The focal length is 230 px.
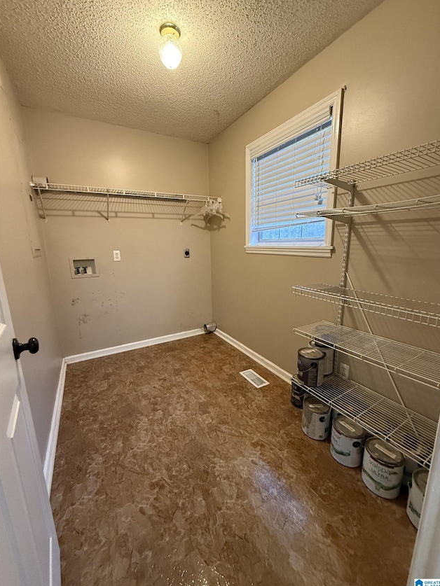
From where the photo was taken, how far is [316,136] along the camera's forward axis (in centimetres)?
174

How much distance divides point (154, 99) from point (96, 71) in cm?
49

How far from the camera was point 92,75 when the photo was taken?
1.79 m

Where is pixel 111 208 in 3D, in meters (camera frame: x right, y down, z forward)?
(-1.22, -0.95, 2.65)

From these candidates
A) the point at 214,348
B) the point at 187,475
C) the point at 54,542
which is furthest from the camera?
the point at 214,348

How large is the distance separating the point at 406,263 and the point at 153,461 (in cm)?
191

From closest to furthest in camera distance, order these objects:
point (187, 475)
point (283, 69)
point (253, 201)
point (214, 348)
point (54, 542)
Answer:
point (54, 542)
point (187, 475)
point (283, 69)
point (253, 201)
point (214, 348)

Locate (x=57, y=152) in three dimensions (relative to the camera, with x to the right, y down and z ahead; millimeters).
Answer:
(-1624, -1396, 2336)

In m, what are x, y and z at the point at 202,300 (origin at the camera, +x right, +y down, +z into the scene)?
(-0.26, 0.12, 3.41)

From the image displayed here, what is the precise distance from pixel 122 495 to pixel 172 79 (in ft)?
9.28

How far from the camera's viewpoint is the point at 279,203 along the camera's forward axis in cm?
214

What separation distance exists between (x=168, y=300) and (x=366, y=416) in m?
2.46

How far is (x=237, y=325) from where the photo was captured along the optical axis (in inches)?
115

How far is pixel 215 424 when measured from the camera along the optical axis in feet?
5.73

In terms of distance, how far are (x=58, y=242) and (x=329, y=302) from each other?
8.79ft

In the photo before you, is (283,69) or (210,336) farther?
(210,336)

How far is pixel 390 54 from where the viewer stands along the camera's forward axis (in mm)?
1252

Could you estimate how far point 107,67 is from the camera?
5.57 feet

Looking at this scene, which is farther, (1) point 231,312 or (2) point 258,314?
(1) point 231,312

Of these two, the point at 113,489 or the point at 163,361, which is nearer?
the point at 113,489

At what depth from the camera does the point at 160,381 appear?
2.29m

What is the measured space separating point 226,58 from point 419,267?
73.6 inches

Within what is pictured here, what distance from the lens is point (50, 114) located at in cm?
226
